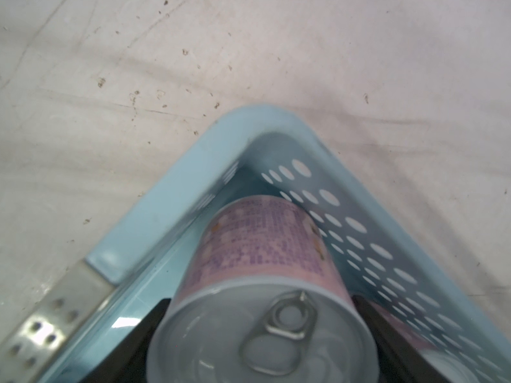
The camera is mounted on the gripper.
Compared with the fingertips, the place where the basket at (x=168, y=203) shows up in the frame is higher.
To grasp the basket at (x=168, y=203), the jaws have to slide left.
